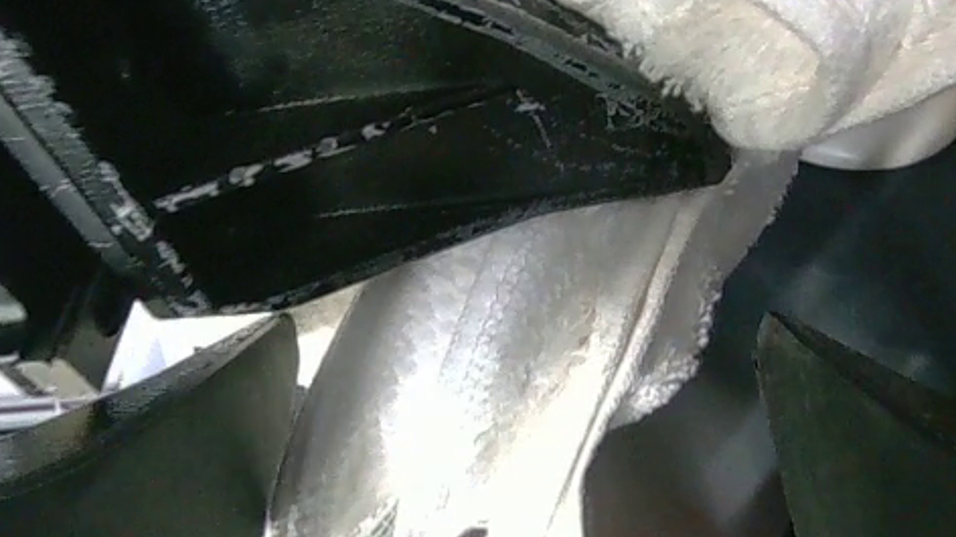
Could you work out how far sideways the hand must move to line up with the towel at <483, 420>?
=> 7mm to the left.
